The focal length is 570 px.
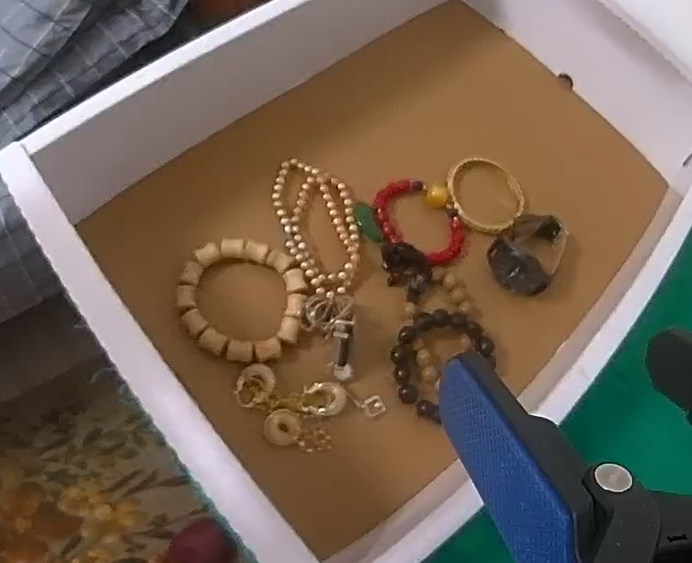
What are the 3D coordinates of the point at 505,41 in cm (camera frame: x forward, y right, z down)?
(52.4, 17.2, -23.0)

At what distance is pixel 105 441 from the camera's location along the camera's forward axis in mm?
1040

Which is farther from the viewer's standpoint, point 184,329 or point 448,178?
point 448,178

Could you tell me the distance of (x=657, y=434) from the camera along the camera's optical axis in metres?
0.39

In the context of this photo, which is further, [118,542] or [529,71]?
[118,542]

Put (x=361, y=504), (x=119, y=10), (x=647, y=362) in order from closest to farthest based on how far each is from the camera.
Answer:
(x=647, y=362) → (x=361, y=504) → (x=119, y=10)

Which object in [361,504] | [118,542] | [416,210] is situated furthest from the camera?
[118,542]

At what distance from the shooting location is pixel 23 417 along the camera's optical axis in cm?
101.0

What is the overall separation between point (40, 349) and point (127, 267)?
0.77m

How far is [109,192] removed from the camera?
0.38m

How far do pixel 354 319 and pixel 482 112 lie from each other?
230 millimetres

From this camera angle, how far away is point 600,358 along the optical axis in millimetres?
296

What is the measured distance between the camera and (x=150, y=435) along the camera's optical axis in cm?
106.8

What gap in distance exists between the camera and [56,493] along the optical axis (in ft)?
3.20

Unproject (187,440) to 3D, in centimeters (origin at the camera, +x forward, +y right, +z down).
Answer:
(24.1, -6.7, 7.2)

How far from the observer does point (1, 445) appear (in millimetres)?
977

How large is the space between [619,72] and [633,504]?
493 mm

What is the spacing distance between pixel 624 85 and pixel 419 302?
295 mm

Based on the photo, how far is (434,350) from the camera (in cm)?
38.2

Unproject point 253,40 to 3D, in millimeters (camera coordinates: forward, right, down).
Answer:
(363, -60, -165)

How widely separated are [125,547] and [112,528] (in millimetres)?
47

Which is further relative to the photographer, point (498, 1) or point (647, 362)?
point (498, 1)

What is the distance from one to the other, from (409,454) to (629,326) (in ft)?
0.51
